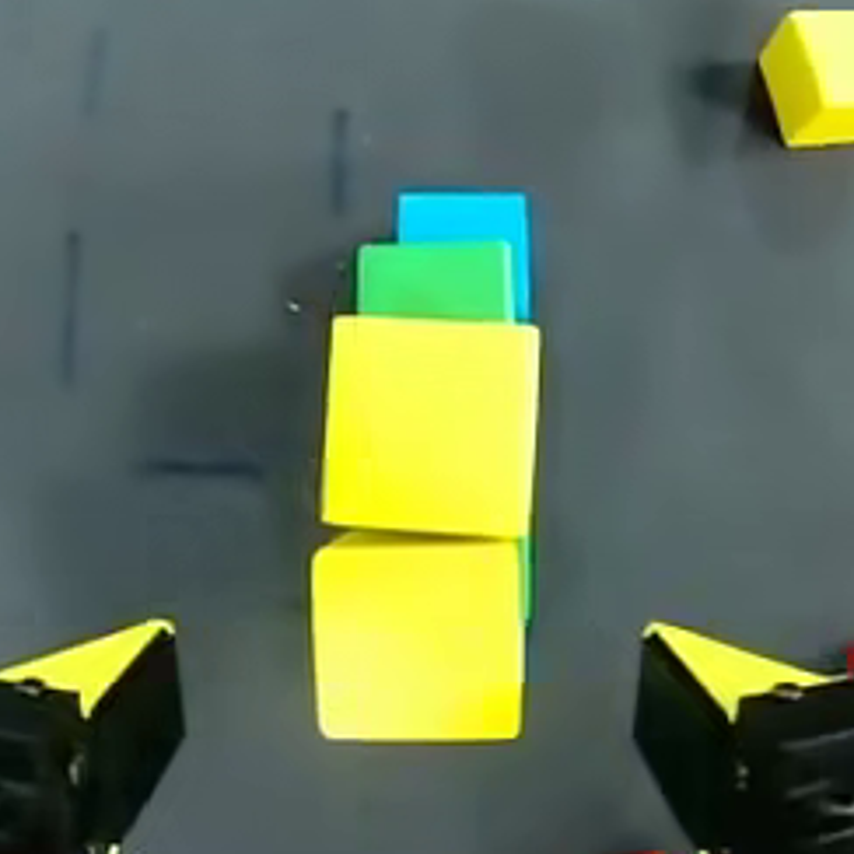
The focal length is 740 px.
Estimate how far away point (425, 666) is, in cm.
10.3
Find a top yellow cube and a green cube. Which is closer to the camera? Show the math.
Top yellow cube: pixel (827, 64), depth ≈ 16.4 cm
Green cube: pixel (407, 278), depth ≈ 13.9 cm
Compare the depths: 13.9 < 16.4
Closer to the camera: green cube
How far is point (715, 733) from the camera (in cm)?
7.3
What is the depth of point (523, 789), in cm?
18.1
